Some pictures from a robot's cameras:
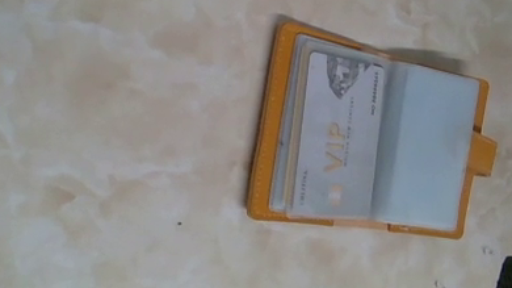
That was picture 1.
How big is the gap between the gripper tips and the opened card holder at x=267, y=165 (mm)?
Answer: Around 174 mm.
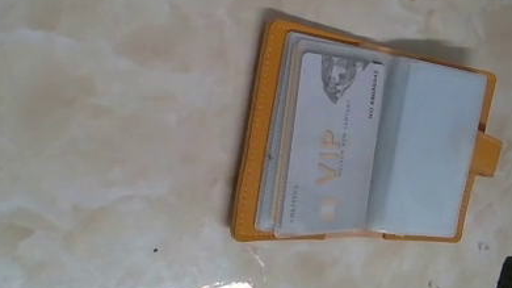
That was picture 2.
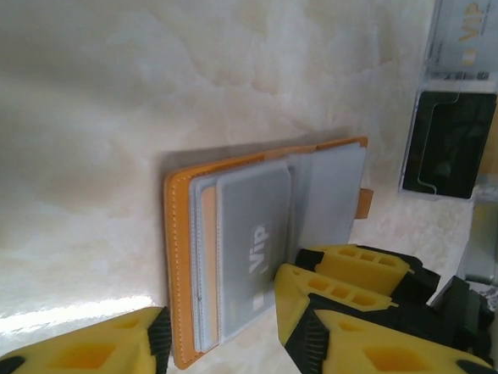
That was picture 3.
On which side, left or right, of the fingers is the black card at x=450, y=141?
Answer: Right.
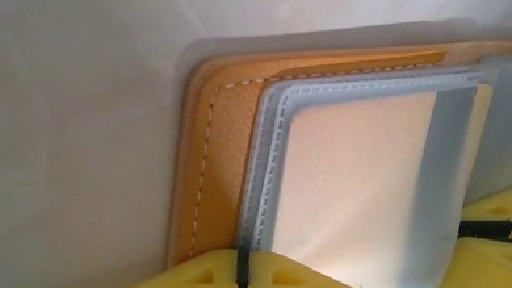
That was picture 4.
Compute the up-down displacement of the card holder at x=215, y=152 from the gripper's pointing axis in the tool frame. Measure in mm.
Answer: Up by 28 mm.
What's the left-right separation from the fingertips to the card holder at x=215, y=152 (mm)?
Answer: Left by 4 mm.
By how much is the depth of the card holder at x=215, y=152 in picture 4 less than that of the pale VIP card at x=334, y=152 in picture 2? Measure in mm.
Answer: 175 mm.
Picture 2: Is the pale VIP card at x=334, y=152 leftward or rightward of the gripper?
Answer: Right.
